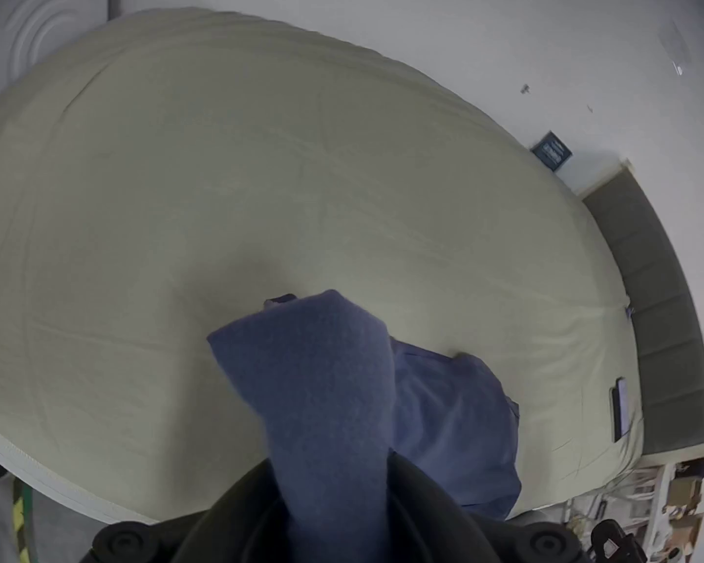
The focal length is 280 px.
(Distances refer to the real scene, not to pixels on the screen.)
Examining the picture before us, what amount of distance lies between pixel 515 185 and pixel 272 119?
0.56 m

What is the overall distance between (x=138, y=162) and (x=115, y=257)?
0.13m

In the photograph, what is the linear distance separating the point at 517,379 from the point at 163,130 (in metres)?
0.58

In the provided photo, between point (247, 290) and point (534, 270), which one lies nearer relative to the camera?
point (247, 290)

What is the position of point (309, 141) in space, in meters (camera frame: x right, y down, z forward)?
(-0.056, -0.195, 0.355)

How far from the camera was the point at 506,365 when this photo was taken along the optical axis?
32.6cm

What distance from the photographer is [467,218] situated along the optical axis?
0.42m

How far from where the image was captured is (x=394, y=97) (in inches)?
21.23

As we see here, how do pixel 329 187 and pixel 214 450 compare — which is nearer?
pixel 214 450

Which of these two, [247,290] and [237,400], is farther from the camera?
[247,290]

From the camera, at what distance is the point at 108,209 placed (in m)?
0.21

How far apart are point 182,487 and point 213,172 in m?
0.31

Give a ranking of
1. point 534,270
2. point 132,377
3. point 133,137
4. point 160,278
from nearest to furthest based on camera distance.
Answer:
point 132,377 → point 160,278 → point 133,137 → point 534,270

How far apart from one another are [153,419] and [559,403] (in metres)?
0.55

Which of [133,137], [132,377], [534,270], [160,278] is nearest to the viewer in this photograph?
[132,377]

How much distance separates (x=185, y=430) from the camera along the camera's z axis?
6.71 inches

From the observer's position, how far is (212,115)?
0.32m

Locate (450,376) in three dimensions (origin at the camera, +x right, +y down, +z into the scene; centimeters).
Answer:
(10.5, 9.7, 26.8)

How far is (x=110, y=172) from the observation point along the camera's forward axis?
22.8 centimetres

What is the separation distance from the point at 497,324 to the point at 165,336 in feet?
1.27

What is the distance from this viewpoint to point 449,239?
375mm

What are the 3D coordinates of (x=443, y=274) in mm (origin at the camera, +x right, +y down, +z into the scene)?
(115, -10, 340)

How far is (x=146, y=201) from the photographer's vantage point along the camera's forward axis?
9.16 inches
